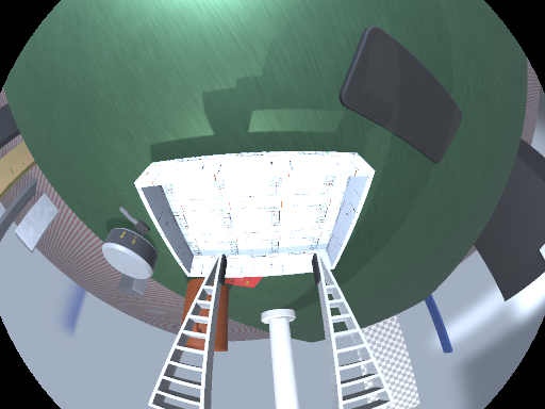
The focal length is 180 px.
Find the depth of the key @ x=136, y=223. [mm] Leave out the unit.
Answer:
181
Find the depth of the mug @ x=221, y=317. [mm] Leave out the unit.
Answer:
242
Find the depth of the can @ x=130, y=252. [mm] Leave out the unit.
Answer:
171
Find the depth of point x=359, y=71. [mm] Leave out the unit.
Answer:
98
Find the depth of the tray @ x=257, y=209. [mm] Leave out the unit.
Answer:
182
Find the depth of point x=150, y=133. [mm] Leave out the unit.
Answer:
123
